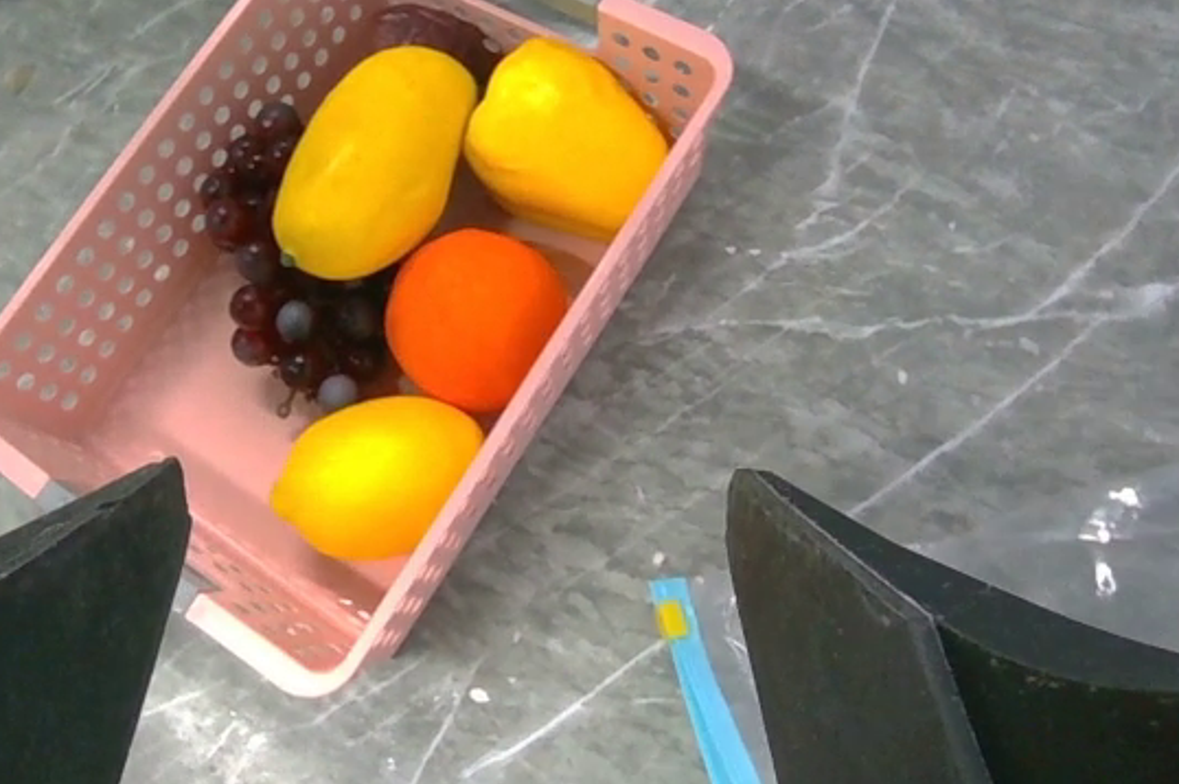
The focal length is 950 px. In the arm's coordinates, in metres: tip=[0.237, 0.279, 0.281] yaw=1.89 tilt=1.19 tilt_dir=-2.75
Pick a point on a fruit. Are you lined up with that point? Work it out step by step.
Fruit: at (382, 458)
Spot straight below the gripper: (601, 604)
Offset right in the picture ≈ -0.077 m
Offset up in the picture ≈ 0.051 m
Picture right, in the arm's axes = (cos(yaw), sin(yaw)) = (cos(1.89), sin(1.89)) = (-0.314, 0.949)
Picture up, in the arm's axes = (-sin(yaw), cos(yaw)) = (-0.949, -0.314)
Move = offset right × picture right + offset up × picture up = -0.077 × (-0.314, 0.949) + 0.051 × (-0.949, -0.314) = (-0.024, -0.089) m
New position = tip + move = (0.237, 0.279) + (-0.024, -0.089) = (0.213, 0.190) m
Distance to move = √((-0.024)² + (-0.089)²) = 0.092 m
Lined up (within 0.02 m)? 0.092 ≥ 0.02, so no
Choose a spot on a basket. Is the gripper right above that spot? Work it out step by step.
Basket: at (104, 384)
Spot straight below the gripper: (601, 604)
Offset right in the picture ≈ -0.232 m
Offset up in the picture ≈ 0.103 m
Picture right, in the arm's axes = (cos(yaw), sin(yaw)) = (cos(1.89), sin(1.89)) = (-0.314, 0.949)
Picture up, in the arm's axes = (-sin(yaw), cos(yaw)) = (-0.949, -0.314)
Move = offset right × picture right + offset up × picture up = -0.232 × (-0.314, 0.949) + 0.103 × (-0.949, -0.314) = (-0.025, -0.253) m
New position = tip + move = (0.237, 0.279) + (-0.025, -0.253) = (0.212, 0.026) m
Distance to move = √((-0.025)² + (-0.253)²) = 0.254 m
Lined up (within 0.02 m)? 0.254 ≥ 0.02, so no
